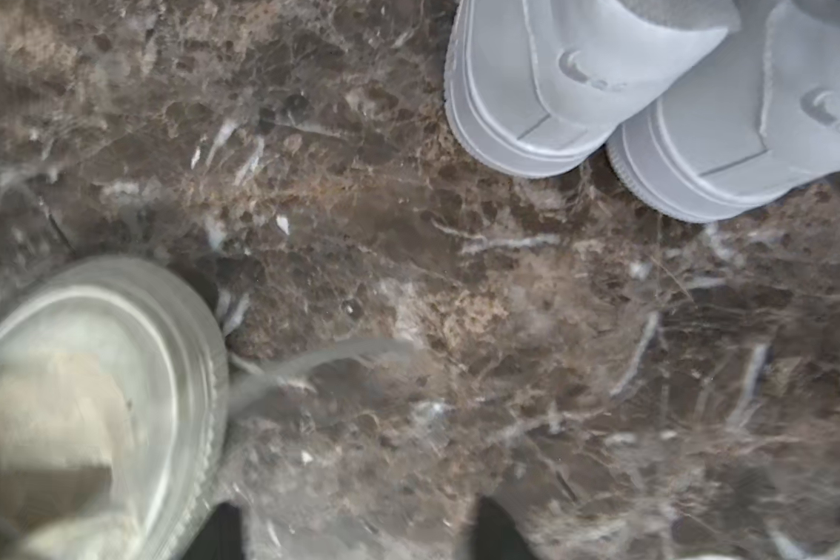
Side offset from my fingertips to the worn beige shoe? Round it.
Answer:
Left: 11 centimetres
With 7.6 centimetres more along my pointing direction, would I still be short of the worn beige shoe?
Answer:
Nope
